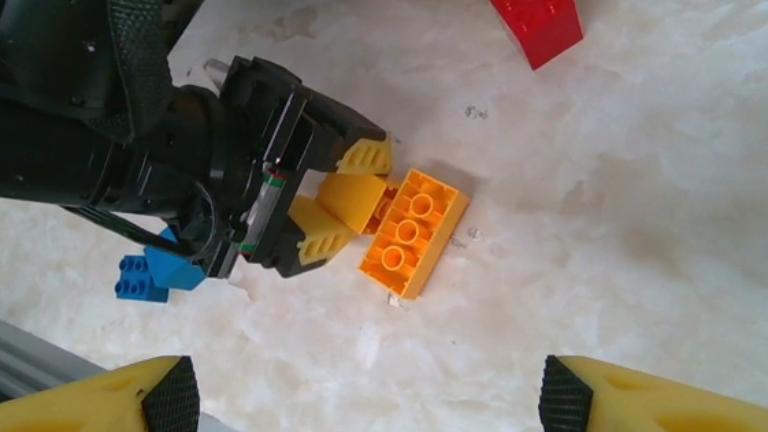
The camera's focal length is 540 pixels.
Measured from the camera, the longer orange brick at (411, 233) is 298 millimeters away.
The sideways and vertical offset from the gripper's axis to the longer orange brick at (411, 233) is 25 millimeters right and 84 millimeters down.
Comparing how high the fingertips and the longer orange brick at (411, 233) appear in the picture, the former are lower.
